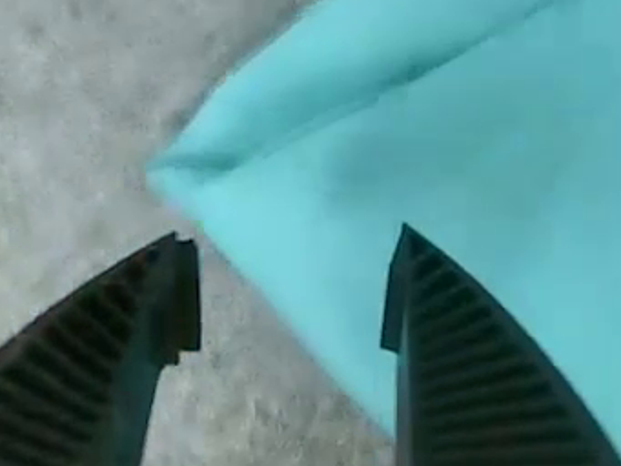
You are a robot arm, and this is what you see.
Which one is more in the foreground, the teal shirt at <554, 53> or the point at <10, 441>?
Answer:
The point at <10, 441>
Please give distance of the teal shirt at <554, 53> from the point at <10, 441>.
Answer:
0.127 m
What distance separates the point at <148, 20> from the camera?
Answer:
0.154 m
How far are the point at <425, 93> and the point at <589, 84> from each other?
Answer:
0.033 m
